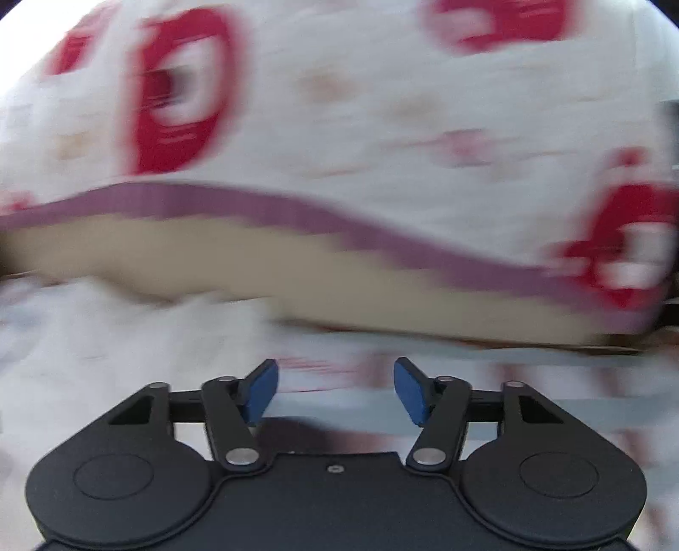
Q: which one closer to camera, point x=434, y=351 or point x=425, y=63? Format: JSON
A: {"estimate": "point x=425, y=63"}
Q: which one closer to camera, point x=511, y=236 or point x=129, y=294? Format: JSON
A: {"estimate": "point x=511, y=236"}
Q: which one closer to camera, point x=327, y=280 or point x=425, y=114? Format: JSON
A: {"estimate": "point x=425, y=114"}
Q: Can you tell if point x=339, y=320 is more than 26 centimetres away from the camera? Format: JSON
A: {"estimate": true}
